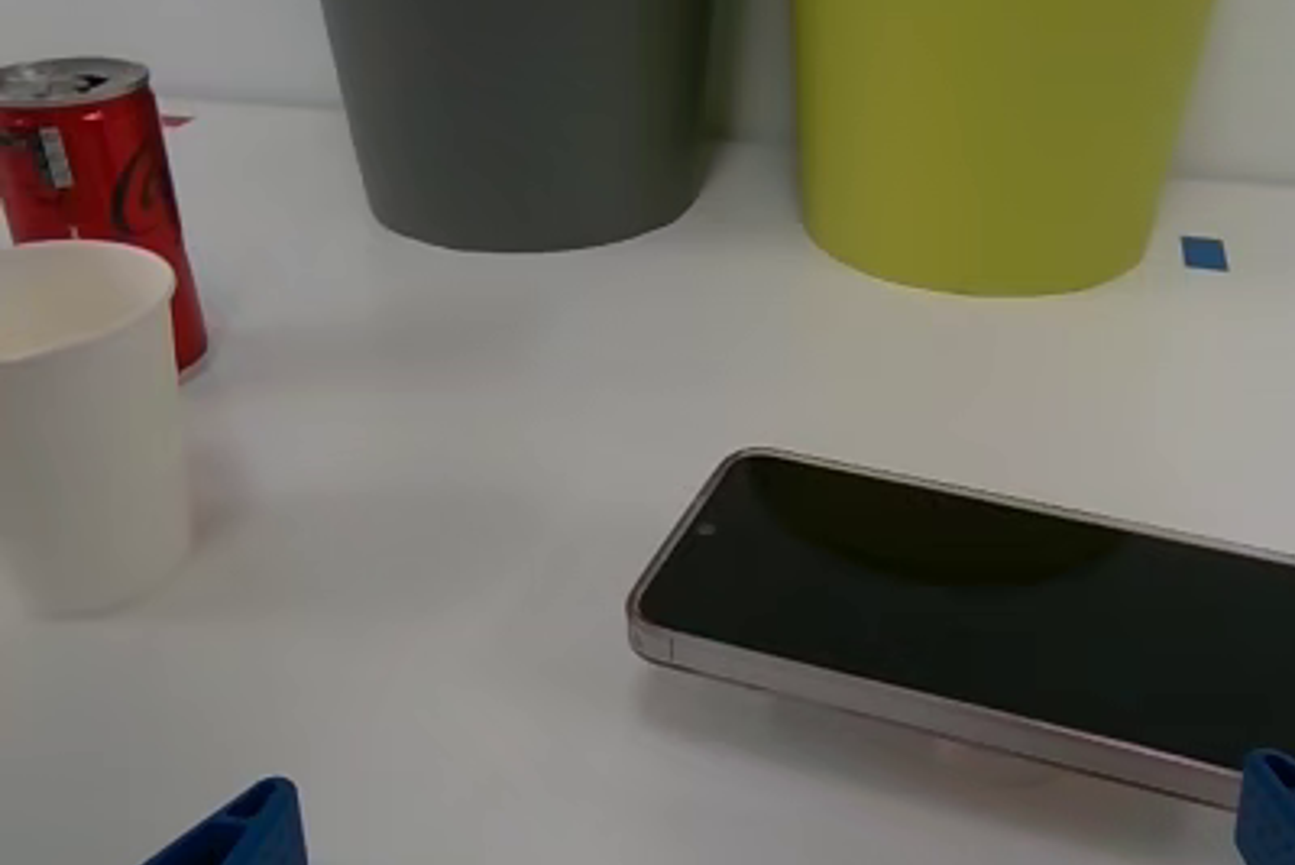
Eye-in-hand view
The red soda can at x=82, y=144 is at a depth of 38.8 cm.
